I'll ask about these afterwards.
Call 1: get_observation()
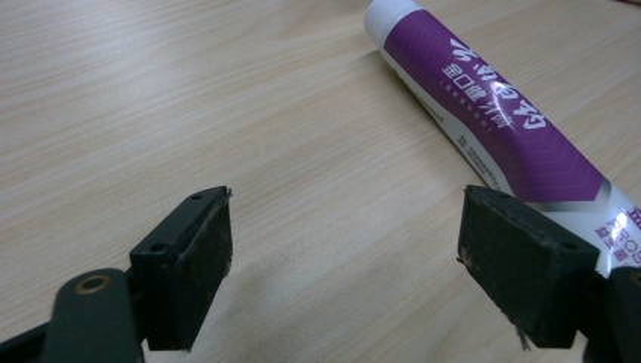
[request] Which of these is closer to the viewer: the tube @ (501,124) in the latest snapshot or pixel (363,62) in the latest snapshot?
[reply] the tube @ (501,124) in the latest snapshot
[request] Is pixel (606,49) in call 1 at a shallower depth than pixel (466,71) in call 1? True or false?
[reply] false
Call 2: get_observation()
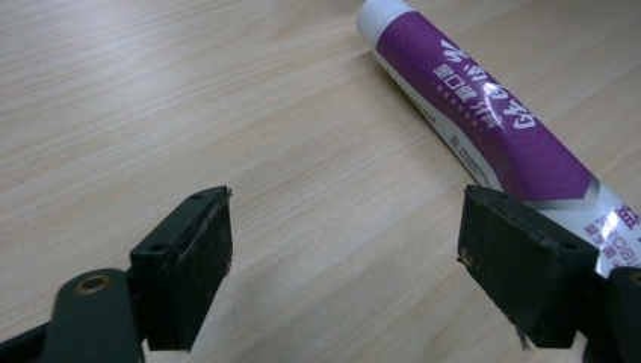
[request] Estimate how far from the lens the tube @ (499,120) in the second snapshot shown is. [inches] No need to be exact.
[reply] 5 inches
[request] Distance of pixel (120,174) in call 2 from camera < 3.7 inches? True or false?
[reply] false
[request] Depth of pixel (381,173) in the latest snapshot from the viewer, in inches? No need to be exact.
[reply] 6 inches
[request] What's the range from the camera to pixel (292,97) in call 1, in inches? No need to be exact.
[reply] 7 inches
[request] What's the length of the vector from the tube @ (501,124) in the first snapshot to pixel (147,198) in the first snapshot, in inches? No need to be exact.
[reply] 6 inches
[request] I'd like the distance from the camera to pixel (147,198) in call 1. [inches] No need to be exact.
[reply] 5 inches
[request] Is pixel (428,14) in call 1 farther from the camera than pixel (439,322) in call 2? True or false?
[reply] true
